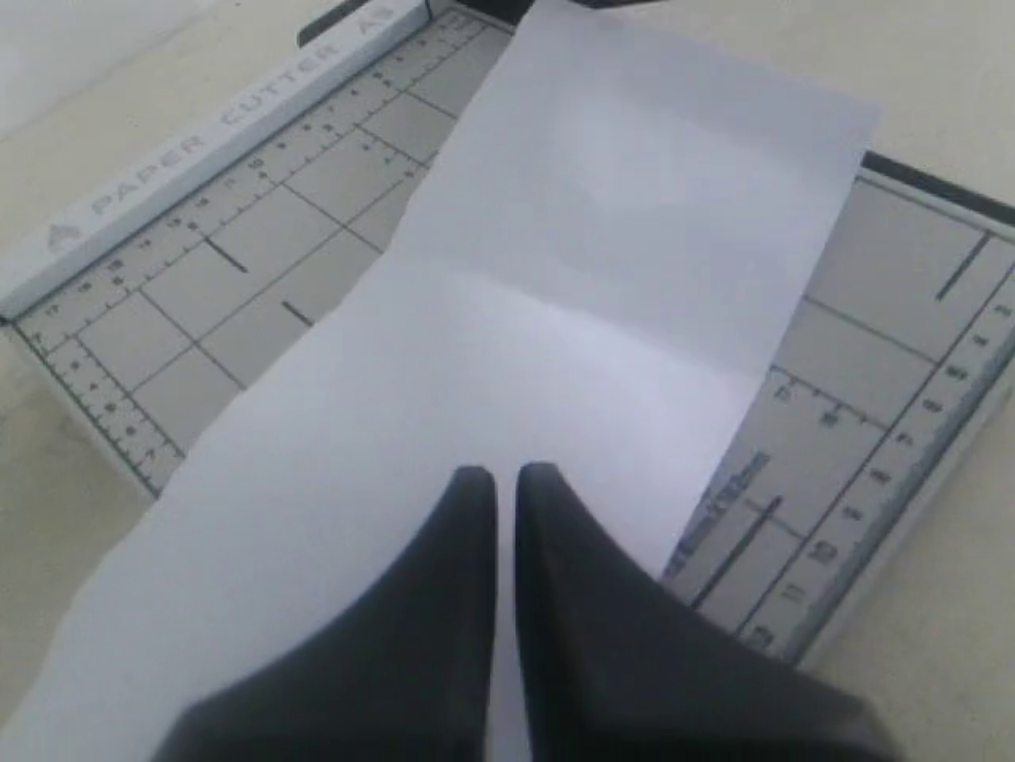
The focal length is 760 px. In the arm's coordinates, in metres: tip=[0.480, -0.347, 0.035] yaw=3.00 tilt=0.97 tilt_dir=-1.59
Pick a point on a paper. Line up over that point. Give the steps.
Paper: pixel (582, 292)
Going straight down, the gripper lands at: (517, 589)
Gap right in the image ≈ 0.016 m
Gap up in the image ≈ 0.073 m
Image right, in the arm's axes = (cos(yaw), sin(yaw)) = (cos(3.00), sin(3.00)) = (-0.990, 0.141)
Image up, in the arm's axes = (-sin(yaw), cos(yaw)) = (-0.141, -0.990)
Move = gap right × image right + gap up × image up = 0.016 × (-0.990, 0.141) + 0.073 × (-0.141, -0.990) = (-0.026, -0.070) m
Goal = tip + move = (0.480, -0.347) + (-0.026, -0.070) = (0.454, -0.417) m
Length of the move = √((-0.026)² + (-0.070)²) = 0.075 m
Already lined up (within 0.02 m)? 0.075 ≥ 0.02, so no
